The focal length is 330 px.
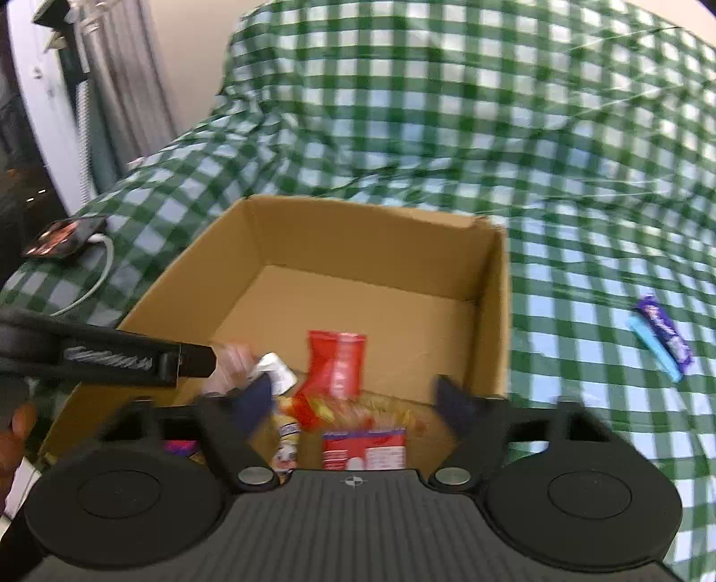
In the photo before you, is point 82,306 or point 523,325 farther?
point 523,325

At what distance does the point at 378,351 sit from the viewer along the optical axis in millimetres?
316

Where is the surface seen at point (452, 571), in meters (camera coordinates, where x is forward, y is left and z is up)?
(0.034, -0.014, -0.038)

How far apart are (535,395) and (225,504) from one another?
31.5 cm

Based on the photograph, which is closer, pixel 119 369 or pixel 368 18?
pixel 119 369

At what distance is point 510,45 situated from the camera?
37.4cm

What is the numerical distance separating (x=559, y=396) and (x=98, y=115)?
1.012 metres

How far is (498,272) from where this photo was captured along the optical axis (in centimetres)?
24.9

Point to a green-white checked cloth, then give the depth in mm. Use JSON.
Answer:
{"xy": [559, 135], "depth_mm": 420}

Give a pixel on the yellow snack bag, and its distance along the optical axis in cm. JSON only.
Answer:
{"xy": [358, 410], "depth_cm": 26.7}

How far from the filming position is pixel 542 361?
1.021 feet

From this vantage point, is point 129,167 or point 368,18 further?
point 129,167

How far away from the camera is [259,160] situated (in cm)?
52.5

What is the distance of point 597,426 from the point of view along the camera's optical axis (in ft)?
0.221

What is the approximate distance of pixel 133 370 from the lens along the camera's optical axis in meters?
0.116

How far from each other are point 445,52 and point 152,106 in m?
0.799

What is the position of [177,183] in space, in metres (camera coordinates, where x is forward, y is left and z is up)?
(0.404, 0.249, 0.163)

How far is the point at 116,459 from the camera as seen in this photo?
52 millimetres

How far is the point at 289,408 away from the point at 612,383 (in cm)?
33.0
